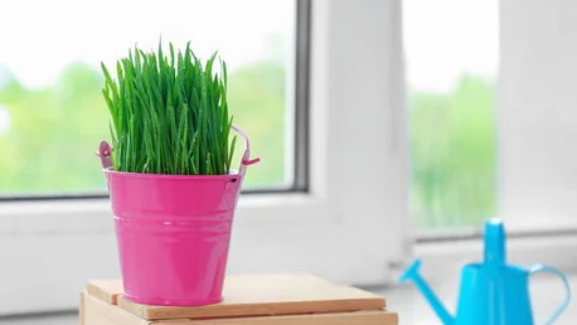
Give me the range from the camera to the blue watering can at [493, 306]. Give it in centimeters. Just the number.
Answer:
120.3
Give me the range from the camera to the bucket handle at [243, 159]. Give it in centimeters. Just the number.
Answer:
103.0
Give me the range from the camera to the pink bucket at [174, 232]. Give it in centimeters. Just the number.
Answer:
100.4
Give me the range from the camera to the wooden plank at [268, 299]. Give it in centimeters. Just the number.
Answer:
103.7
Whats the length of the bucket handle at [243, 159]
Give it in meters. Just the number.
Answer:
0.109
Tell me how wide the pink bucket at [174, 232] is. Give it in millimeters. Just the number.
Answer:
83
